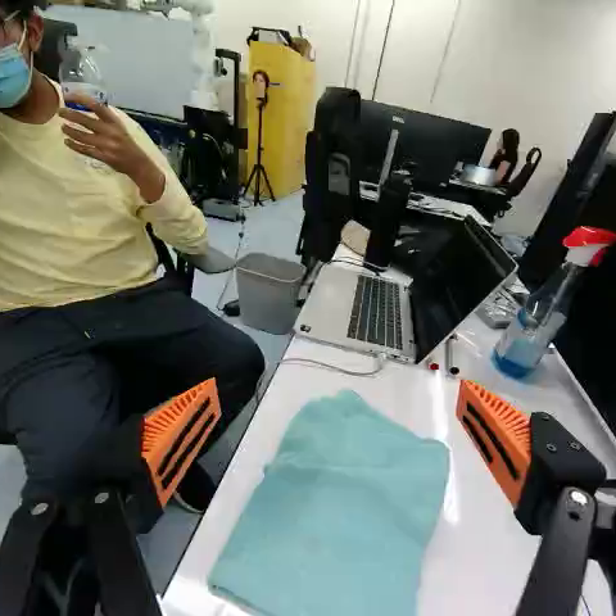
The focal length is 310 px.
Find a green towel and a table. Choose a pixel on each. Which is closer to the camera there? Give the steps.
Green towel: at (334, 512), depth ~ 28.5 cm
Table: at (483, 540), depth ~ 31.6 cm
Comparison: 28.5 < 31.6
Closer: green towel
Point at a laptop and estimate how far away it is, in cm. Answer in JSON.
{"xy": [375, 312], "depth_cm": 63.8}
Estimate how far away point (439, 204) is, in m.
2.065
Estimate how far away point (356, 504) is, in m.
0.294
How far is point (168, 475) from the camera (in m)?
0.130
